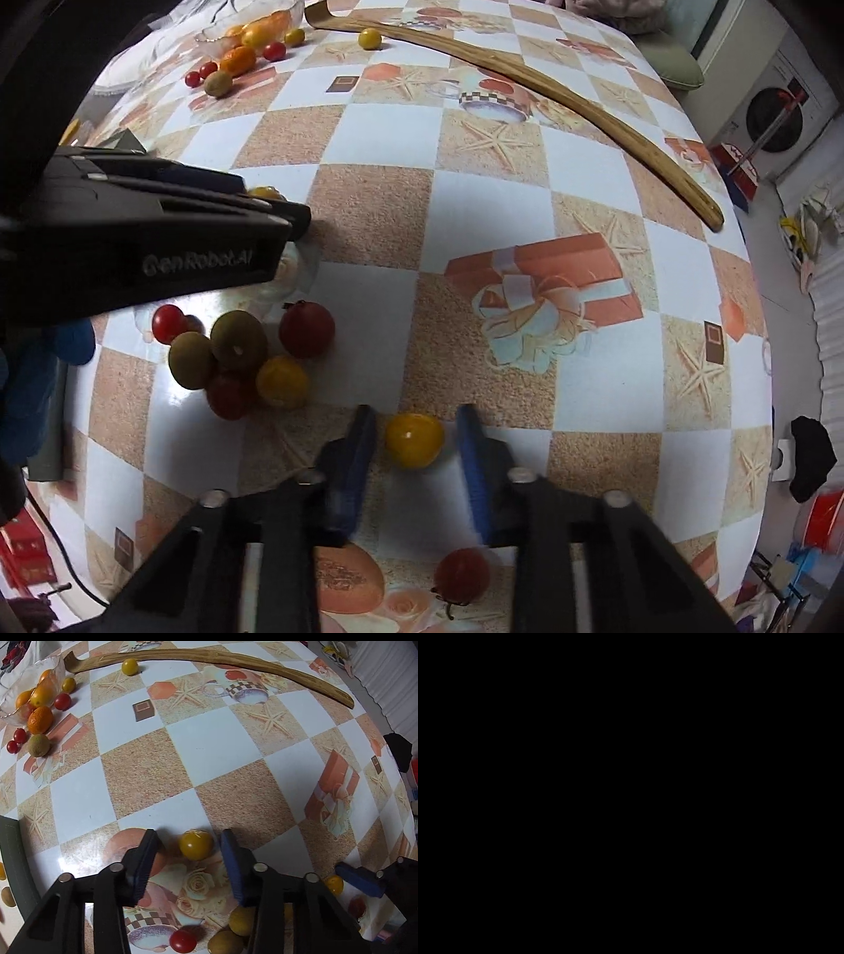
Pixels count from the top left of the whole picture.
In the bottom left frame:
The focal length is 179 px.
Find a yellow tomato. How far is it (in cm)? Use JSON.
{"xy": [196, 845], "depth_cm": 10.7}
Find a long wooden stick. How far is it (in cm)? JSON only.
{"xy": [215, 657], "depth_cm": 17.7}
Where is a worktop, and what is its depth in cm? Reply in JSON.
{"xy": [210, 746], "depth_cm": 14.8}
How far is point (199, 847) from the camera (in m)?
0.107
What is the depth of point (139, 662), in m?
0.191
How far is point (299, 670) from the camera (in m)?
0.187
